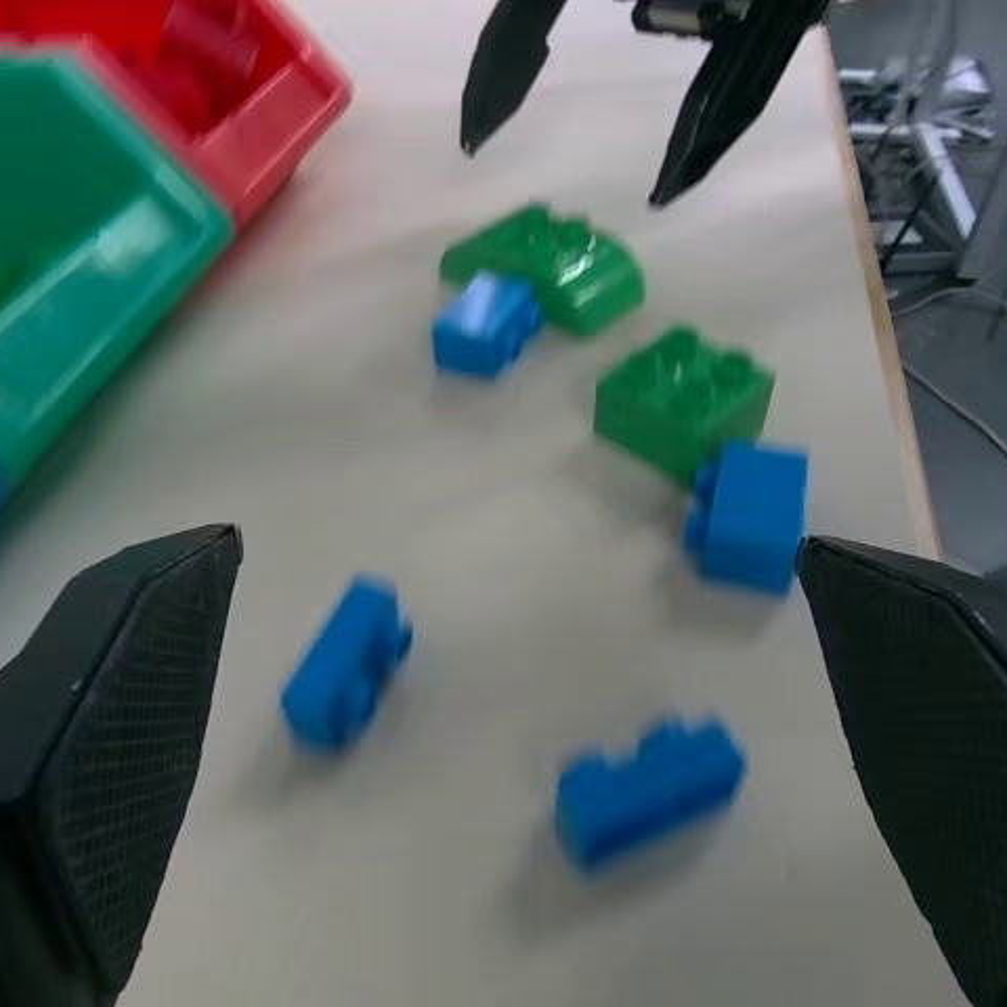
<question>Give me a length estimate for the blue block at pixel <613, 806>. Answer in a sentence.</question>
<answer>The physical length of the blue block at pixel <613, 806> comes to roughly 1.3 in.</answer>
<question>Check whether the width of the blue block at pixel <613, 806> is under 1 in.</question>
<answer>Yes.</answer>
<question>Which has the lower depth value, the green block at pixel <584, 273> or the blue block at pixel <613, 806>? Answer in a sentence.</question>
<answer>Of the blue block at pixel <613, 806> and the green block at pixel <584, 273>, the one nearer the lens is the blue block.</answer>
